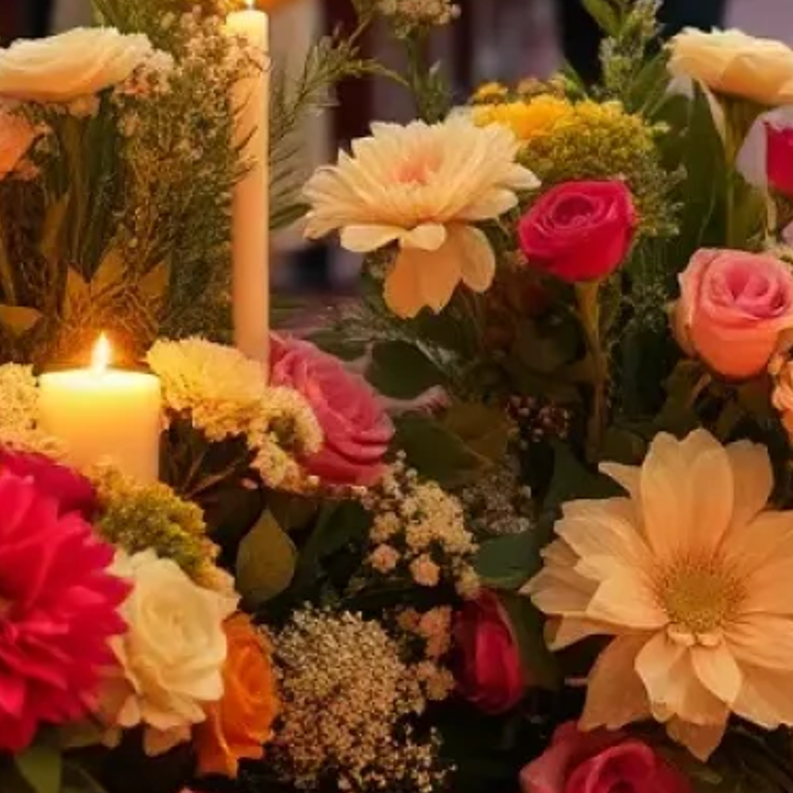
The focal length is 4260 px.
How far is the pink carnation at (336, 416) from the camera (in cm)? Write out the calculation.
Edges: (306, 340), (365, 487)
Real size ≈ 8.7 cm
Apparent size = √((365 − 306)² + (487 − 340)²) = 158 px
Distance from the camera = focal length × real size / apparent size = 4260 × 8.7 / 158 = 234.6 cm
